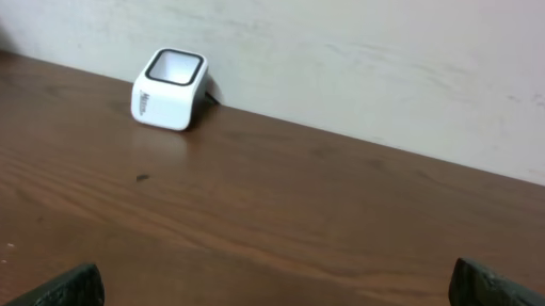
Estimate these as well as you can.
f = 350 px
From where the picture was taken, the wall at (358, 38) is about 53.7 centimetres away.
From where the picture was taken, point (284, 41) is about 55.9 centimetres away.
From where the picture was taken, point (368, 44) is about 53.8 centimetres away.
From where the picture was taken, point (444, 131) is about 57.7 centimetres away.
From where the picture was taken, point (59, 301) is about 7.5 centimetres away.
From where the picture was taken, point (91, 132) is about 46.3 centimetres away.
